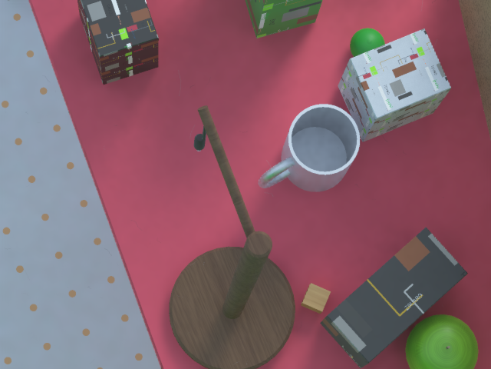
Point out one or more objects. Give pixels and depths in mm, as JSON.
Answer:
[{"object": "box", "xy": [393, 297], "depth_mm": 1789}, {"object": "mug", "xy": [317, 148], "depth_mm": 1884}]

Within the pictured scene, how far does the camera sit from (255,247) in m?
1.373

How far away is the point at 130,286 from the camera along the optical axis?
252.8 centimetres

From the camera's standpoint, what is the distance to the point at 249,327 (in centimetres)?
183.9

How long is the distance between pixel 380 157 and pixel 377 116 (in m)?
0.122

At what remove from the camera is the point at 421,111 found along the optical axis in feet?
6.085

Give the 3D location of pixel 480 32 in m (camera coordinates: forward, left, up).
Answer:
(1.849, -0.238, 0.153)

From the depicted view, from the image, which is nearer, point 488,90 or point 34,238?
point 488,90

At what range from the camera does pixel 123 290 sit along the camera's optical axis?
2.527 metres

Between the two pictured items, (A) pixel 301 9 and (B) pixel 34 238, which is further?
(B) pixel 34 238

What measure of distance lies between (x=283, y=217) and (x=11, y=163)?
77.0cm

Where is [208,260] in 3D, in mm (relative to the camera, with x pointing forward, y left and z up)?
(1849, 38, -77)

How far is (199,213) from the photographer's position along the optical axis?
1.870 m

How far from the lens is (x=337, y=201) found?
1.880 meters

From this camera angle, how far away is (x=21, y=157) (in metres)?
2.551

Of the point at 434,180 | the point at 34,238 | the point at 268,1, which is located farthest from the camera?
the point at 34,238

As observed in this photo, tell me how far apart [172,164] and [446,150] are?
0.936 feet

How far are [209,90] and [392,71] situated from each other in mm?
213
